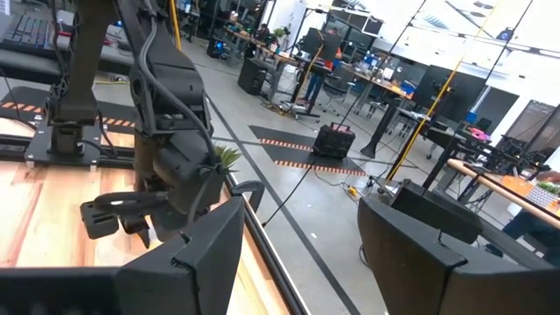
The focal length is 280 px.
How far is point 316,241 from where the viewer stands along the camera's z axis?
7.115 feet

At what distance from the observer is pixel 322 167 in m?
3.465

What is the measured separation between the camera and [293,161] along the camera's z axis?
3.303 metres

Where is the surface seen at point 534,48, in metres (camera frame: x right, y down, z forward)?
(3.832, -1.646, 4.233)

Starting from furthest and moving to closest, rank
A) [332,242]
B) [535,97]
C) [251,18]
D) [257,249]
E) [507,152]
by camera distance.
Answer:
[251,18], [535,97], [507,152], [332,242], [257,249]

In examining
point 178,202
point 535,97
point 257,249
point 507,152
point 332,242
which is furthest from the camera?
point 535,97

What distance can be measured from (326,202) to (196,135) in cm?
252.7

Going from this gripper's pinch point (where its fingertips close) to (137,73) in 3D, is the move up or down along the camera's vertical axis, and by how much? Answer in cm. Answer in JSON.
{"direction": "up", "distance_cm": 11.2}

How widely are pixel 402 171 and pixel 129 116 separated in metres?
3.497

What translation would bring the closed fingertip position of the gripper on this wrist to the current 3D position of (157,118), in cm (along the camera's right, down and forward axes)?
(-14.3, -6.3, 20.5)

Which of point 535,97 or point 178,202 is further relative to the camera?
point 535,97

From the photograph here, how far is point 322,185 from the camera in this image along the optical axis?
3.032m

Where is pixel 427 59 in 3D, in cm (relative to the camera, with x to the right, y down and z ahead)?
(253.4, -167.2, 478.8)

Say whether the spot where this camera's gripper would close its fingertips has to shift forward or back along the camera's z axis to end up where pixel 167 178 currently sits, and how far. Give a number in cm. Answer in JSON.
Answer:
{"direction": "forward", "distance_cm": 19.3}

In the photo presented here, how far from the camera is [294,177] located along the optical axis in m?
2.973

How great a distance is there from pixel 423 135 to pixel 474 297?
3.025 m

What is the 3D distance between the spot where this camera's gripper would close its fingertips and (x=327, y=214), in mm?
2541

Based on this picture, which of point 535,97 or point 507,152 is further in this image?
point 535,97

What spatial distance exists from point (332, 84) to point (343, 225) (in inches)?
133.92

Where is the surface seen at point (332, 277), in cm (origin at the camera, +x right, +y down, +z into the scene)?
(36.7, 78.3, 187.6)

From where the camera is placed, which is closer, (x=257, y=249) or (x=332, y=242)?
(x=257, y=249)

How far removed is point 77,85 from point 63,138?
140 mm

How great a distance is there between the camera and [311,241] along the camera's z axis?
2.146 meters

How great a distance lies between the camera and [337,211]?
8.784ft

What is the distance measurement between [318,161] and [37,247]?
10.755ft

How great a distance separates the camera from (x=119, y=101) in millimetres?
3043

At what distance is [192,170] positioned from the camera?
11.52 inches
